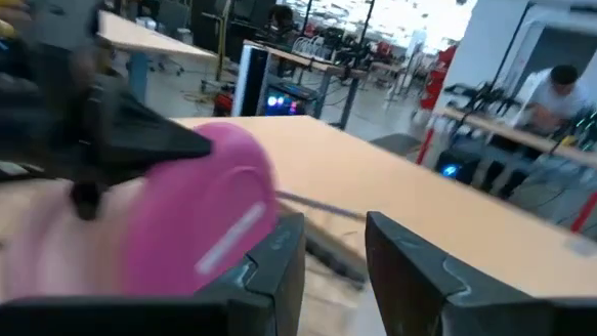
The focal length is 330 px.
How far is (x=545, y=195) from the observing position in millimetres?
2769

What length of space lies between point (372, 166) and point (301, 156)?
25.0cm

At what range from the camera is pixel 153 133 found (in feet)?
0.784

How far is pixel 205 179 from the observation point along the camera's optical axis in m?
0.270

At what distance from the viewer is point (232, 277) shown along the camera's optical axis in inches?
2.52

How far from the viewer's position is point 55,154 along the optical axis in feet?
0.693

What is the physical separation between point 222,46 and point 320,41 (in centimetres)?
114.5

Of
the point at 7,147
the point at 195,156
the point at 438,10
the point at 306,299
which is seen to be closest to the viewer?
the point at 7,147

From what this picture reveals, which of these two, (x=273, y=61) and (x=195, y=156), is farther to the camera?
(x=273, y=61)

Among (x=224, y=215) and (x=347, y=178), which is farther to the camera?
(x=347, y=178)

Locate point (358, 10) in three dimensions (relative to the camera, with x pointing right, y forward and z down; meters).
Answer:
(0.886, 4.821, -2.294)

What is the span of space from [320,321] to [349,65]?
3.043 meters

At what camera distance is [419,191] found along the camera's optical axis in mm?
998

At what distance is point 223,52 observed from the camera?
3709 millimetres

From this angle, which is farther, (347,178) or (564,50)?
(564,50)

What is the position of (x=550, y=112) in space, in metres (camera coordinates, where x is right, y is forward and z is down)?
(1.888, 2.417, -0.417)

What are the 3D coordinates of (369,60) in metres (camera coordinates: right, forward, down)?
(0.761, 3.544, -1.147)

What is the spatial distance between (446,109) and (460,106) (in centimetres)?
20.8

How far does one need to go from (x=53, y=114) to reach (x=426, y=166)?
10.124ft

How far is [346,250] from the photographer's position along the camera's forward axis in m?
0.633

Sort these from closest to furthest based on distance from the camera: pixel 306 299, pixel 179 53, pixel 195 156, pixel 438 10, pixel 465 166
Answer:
pixel 195 156 < pixel 306 299 < pixel 179 53 < pixel 465 166 < pixel 438 10

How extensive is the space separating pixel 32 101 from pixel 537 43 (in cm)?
406.5

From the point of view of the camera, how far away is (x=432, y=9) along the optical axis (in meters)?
4.934
